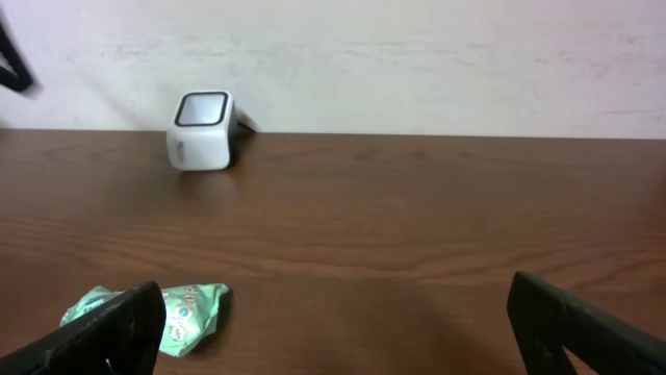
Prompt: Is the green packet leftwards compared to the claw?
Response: Yes.

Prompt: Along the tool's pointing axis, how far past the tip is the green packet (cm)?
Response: 12.4

